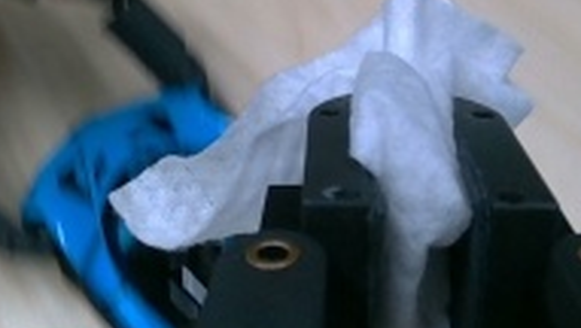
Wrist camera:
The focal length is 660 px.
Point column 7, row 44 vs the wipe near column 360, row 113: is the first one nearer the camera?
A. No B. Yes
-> A.
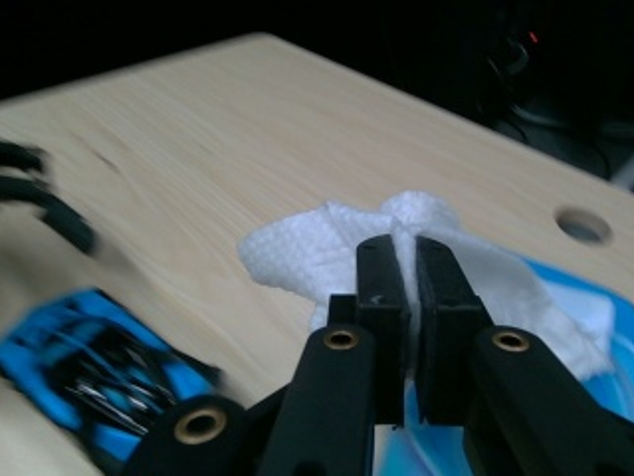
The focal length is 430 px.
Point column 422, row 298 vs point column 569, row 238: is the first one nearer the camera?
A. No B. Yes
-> B.
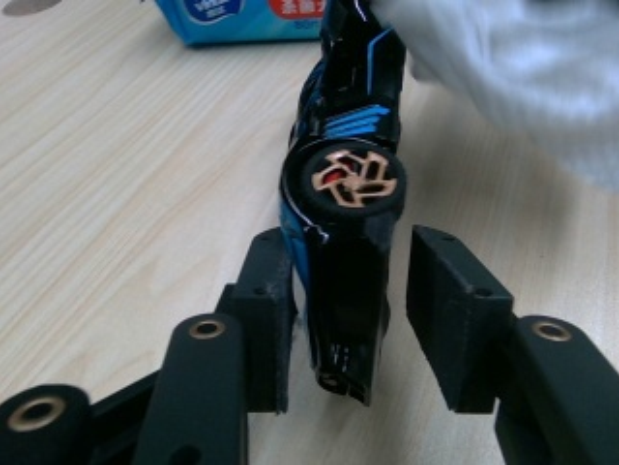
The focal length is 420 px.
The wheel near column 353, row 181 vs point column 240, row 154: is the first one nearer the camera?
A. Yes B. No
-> A.
